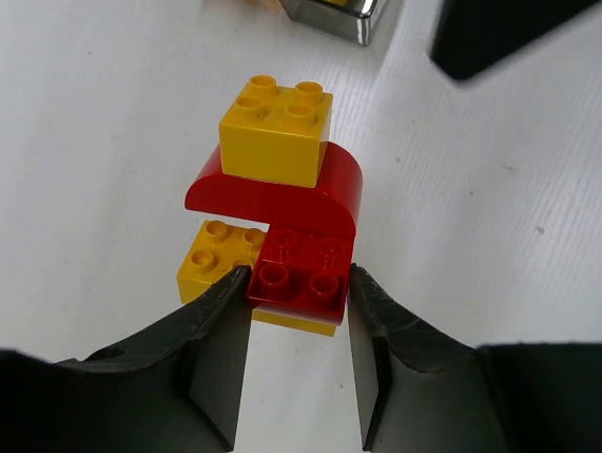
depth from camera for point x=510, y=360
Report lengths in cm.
Point x=510, y=360 lies at roughly 3.2 cm from the camera.
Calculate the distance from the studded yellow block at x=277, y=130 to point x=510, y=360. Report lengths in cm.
The studded yellow block at x=277, y=130 and point x=510, y=360 sit about 10.6 cm from each other.
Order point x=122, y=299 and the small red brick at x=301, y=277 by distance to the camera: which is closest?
Of point x=122, y=299 and the small red brick at x=301, y=277, the shallower in depth is the small red brick at x=301, y=277.
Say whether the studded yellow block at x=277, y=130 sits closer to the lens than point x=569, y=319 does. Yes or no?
yes
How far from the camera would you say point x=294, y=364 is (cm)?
In this image, the depth of point x=294, y=364 is roughly 35.8 cm.
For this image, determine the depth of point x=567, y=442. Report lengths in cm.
The distance between the lens and point x=567, y=442 is 2.8 cm.
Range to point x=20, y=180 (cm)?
The scene depth at point x=20, y=180 is 39.8 cm.
